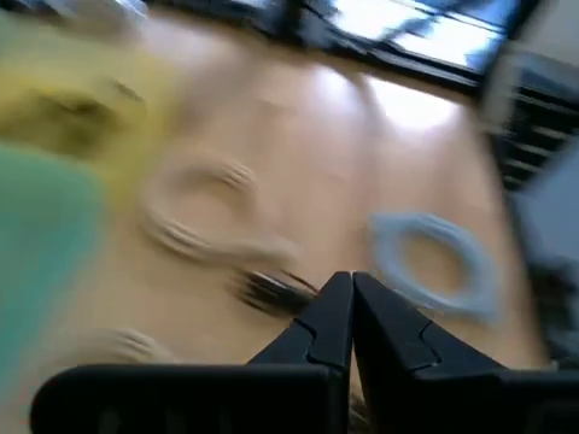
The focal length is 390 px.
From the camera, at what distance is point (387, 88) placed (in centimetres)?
66.8

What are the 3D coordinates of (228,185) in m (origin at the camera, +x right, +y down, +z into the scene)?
(-0.070, -0.037, 0.460)

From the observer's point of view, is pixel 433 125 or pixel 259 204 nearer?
pixel 259 204

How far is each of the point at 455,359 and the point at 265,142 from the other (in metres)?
0.478

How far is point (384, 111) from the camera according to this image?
0.623 m

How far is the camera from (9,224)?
0.376 metres

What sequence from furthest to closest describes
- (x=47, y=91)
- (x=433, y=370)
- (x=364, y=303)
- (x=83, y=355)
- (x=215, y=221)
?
(x=47, y=91) → (x=215, y=221) → (x=83, y=355) → (x=364, y=303) → (x=433, y=370)

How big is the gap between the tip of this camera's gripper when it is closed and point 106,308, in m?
0.299

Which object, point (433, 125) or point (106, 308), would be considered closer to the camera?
point (106, 308)

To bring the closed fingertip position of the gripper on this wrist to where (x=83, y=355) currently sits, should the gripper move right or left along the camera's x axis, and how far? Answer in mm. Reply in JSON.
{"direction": "left", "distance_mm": 180}

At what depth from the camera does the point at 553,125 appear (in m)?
0.730

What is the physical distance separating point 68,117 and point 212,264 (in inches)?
10.40

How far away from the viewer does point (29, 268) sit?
35.4 centimetres

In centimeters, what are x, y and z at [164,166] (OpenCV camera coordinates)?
(-14.3, -5.7, 45.8)

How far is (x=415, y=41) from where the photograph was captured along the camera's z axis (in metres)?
0.749

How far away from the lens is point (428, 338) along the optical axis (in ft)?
0.216

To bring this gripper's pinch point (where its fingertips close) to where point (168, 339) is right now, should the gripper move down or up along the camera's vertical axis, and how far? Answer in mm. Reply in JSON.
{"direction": "down", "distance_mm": 84}

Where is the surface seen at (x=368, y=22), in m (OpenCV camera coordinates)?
(0.154, -0.379, 0.752)

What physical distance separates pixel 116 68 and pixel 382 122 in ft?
1.239

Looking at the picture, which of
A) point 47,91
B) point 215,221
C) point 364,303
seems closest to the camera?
point 364,303

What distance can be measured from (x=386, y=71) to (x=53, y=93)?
1.720 ft

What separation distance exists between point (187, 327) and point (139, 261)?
3.27 inches

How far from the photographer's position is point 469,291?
424 millimetres

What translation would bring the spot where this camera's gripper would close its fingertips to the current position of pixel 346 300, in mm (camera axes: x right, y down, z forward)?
(-4, -2, -25)

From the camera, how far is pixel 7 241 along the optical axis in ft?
1.198

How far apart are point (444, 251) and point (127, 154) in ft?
1.273

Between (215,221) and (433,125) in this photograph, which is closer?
(215,221)
